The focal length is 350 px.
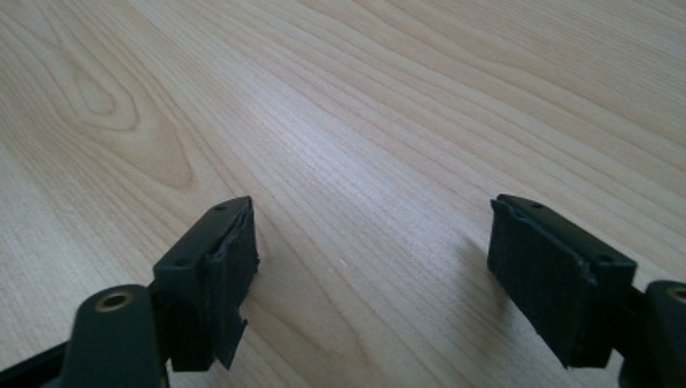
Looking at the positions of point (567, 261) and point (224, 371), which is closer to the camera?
point (567, 261)

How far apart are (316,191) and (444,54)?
0.087m

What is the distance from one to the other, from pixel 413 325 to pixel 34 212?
0.126 metres

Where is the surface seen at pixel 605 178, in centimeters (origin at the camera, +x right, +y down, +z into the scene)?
(9.1, -0.5, 12.1)

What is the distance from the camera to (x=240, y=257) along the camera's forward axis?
78mm

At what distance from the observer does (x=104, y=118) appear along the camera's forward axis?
134mm

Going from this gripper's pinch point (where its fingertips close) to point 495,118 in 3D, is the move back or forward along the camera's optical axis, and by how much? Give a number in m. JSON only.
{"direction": "forward", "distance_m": 0.022}

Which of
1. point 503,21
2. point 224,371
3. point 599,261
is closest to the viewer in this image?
point 599,261

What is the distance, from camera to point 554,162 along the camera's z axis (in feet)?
0.408

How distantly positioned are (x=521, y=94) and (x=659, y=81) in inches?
2.33

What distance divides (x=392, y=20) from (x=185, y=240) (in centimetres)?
14.2

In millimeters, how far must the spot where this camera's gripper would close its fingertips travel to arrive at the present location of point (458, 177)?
35

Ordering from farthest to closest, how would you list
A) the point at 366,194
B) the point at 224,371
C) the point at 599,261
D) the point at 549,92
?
the point at 549,92
the point at 366,194
the point at 224,371
the point at 599,261

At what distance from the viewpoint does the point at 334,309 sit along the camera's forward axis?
100mm

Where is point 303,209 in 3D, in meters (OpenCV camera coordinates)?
(-0.013, 0.005, 0.115)

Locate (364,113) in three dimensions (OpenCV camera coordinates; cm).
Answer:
(0.9, -3.1, 13.5)

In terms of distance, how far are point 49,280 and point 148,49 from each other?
0.103 metres

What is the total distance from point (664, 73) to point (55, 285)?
9.35 inches

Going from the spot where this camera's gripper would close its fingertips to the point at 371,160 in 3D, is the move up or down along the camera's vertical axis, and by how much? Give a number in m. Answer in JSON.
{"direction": "up", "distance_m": 0.018}

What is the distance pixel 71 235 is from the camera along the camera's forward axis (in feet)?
0.364

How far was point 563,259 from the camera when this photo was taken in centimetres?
6.5

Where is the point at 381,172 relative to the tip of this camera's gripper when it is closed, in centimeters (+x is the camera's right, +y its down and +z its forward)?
(0.5, -1.4, 1.0)

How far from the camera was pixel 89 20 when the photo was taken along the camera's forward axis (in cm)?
16.5

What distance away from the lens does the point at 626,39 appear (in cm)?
15.8

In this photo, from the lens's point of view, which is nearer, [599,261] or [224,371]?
[599,261]

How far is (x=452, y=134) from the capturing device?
130 millimetres

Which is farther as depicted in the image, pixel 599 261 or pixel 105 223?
pixel 105 223
